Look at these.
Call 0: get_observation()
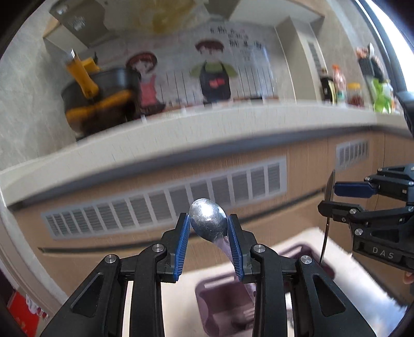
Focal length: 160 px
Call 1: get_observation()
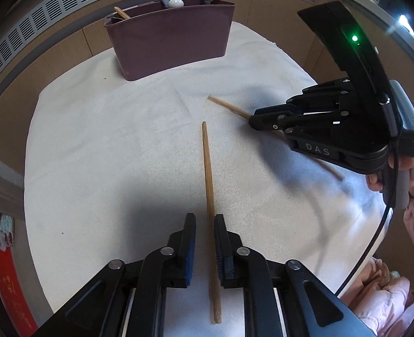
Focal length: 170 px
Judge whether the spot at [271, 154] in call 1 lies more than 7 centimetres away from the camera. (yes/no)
Yes
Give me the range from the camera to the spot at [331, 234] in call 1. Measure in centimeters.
It's 14.0 centimetres away.
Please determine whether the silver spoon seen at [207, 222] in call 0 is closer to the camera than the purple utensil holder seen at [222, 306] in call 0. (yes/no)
Yes
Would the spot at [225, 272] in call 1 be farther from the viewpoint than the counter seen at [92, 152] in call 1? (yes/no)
No
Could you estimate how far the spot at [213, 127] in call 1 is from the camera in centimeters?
Approximately 18.4 centimetres.
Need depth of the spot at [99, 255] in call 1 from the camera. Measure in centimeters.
Approximately 12.3 centimetres.
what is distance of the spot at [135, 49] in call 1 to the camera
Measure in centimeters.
17.0 centimetres.
